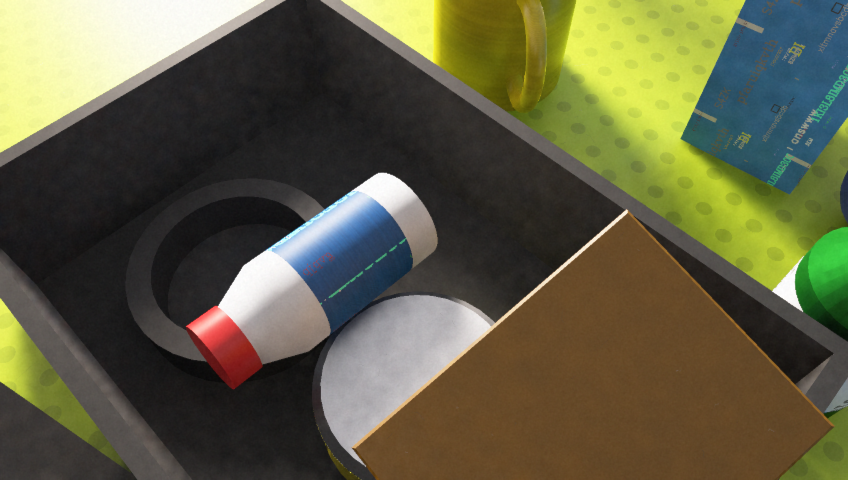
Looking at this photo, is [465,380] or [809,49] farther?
[809,49]

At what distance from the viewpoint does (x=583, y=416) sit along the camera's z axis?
0.164 m

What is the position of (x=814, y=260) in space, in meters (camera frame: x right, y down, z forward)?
(0.144, 0.008, 0.248)

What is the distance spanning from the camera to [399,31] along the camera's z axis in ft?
1.434

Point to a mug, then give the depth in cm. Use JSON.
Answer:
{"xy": [499, 47], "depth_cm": 35.8}

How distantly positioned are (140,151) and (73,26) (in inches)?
6.86

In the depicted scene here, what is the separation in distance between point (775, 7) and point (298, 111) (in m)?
0.251

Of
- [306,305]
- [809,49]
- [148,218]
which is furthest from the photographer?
[148,218]

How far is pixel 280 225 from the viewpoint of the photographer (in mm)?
347

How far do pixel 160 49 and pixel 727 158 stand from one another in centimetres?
35.0

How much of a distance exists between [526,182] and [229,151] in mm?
172

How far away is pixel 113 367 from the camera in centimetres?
30.7

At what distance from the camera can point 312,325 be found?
25.7 cm

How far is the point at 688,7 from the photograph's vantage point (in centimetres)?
45.0

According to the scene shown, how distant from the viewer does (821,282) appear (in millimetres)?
242

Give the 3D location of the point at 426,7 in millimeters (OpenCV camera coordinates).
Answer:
(2, -156, 450)

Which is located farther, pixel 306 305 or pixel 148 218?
pixel 148 218

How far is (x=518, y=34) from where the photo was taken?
35.0 centimetres
